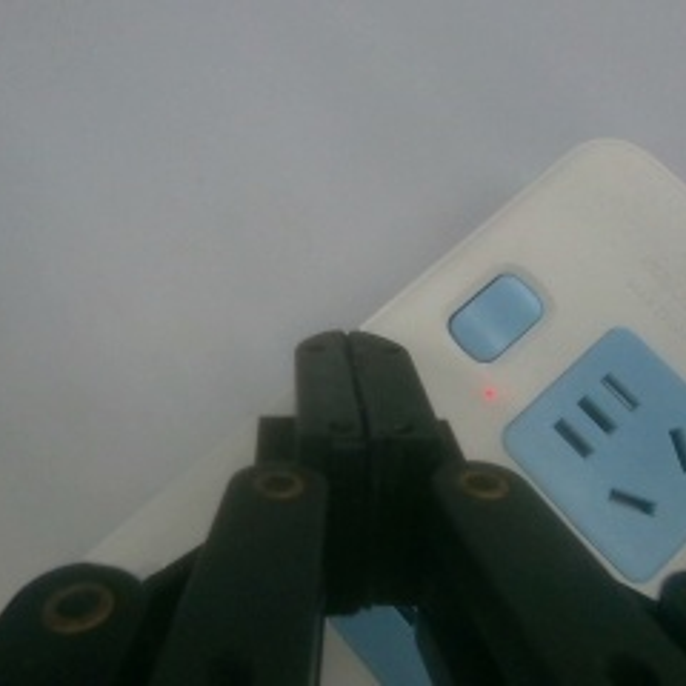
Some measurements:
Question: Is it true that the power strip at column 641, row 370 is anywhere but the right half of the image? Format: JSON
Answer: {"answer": "no"}

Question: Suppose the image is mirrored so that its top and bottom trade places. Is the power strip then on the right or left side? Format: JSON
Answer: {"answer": "right"}

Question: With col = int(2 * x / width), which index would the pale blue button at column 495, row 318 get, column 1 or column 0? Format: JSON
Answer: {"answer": "column 1"}

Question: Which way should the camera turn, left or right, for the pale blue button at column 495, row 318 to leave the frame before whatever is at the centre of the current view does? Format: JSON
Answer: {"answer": "left"}

